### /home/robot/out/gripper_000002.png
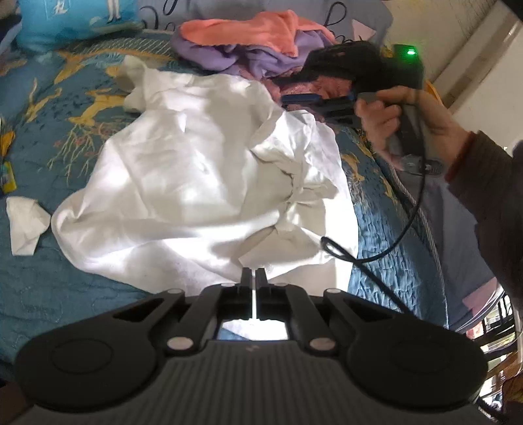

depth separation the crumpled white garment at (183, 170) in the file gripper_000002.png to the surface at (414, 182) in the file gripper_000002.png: 31.5cm.
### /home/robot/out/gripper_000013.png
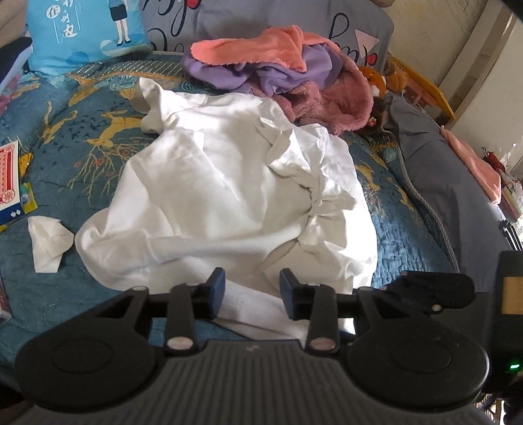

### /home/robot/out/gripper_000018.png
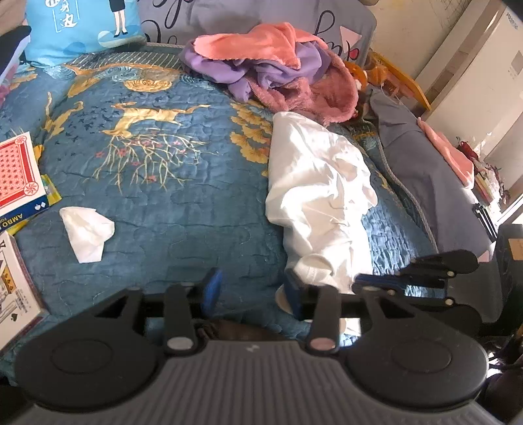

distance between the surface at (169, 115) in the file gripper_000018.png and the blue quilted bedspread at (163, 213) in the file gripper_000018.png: 17.9cm.
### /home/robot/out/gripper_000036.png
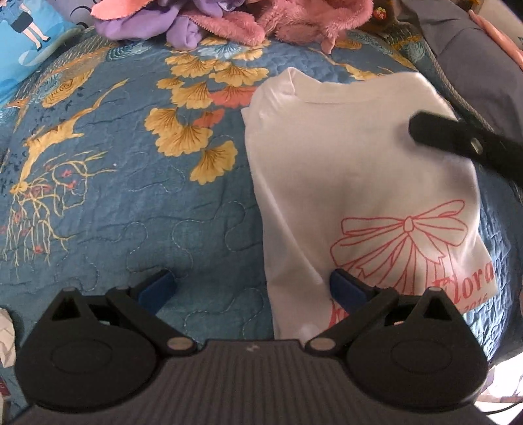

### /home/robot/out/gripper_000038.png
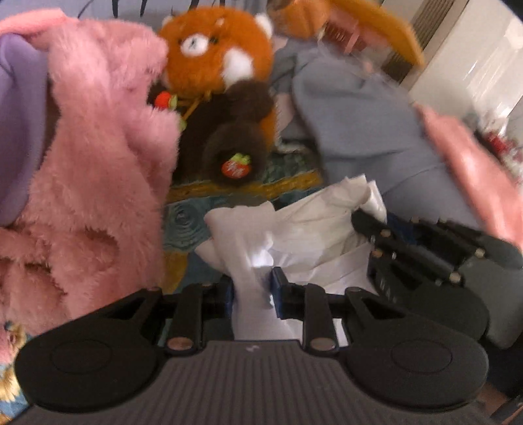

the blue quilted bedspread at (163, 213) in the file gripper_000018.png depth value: 23.7cm.
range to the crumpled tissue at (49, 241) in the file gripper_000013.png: 15.7cm.
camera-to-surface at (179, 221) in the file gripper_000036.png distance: 16.5cm.
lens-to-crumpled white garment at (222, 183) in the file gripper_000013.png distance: 23.5cm.
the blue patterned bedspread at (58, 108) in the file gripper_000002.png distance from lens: 23.7cm.
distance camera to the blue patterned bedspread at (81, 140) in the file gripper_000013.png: 25.9cm.
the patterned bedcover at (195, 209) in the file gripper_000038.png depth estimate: 26.3cm.
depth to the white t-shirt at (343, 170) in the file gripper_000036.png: 13.8cm.
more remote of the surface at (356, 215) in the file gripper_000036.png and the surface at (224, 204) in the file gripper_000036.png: The surface at (224, 204) in the file gripper_000036.png.
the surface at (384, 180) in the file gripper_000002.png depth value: 52.3cm.
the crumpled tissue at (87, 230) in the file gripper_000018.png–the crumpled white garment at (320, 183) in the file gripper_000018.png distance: 27.8cm.
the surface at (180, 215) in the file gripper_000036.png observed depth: 16.7cm.
